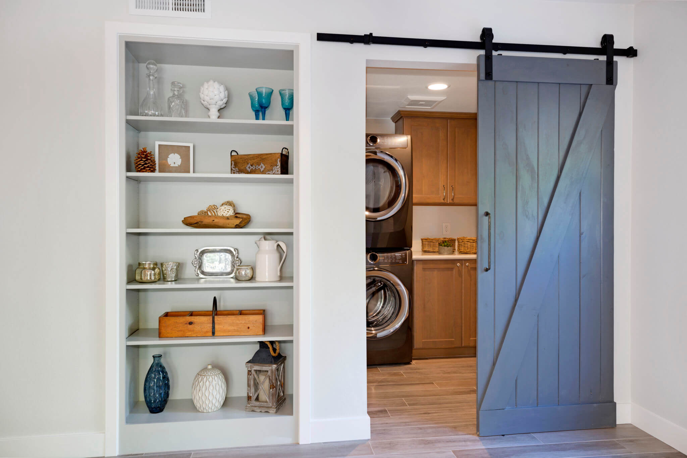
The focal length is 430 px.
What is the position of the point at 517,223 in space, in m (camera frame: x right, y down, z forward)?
(0.99, -0.03, 2.43)

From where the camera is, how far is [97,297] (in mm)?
2211

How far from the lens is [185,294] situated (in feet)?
8.38

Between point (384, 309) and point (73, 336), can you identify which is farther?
point (384, 309)

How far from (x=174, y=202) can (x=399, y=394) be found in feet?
6.60

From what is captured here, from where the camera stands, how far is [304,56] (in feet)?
7.47

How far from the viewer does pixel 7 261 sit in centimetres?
217

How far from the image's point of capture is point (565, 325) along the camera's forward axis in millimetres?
2471

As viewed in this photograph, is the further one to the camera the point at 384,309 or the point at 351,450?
the point at 384,309

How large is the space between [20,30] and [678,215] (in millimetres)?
3500

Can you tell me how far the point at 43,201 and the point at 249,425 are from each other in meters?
1.57

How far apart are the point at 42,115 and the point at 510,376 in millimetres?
2847

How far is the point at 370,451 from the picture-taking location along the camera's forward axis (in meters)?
2.23

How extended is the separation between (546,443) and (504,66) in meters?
2.07

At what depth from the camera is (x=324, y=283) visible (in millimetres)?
2354

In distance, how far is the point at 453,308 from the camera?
4004 millimetres

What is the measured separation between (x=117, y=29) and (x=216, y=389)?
6.36 feet

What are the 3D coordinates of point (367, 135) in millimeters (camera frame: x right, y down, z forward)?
(217, -836, 3840)

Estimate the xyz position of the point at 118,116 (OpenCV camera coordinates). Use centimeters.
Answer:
(-114, -57, 218)

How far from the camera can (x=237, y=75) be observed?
2.60m

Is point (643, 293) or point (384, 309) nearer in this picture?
point (643, 293)
